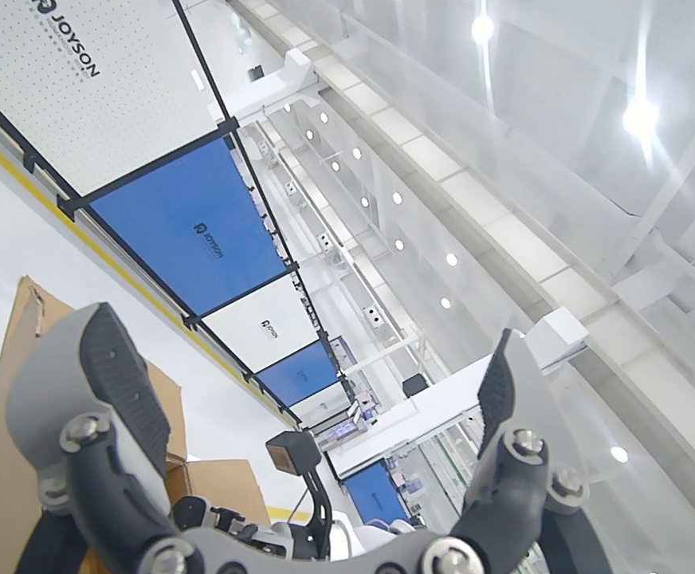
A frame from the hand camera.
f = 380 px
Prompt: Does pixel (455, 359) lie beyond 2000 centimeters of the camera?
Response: no

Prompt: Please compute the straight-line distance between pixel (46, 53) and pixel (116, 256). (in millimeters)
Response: It's about 1244 millimeters.

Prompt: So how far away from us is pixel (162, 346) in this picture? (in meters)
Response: Looks like 2.573 meters.

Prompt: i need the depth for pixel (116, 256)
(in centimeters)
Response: 250.0 centimeters, roughly.

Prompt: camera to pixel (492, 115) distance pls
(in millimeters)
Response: Roughly 6007 millimeters from the viewpoint.

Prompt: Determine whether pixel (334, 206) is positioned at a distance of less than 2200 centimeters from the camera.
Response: yes

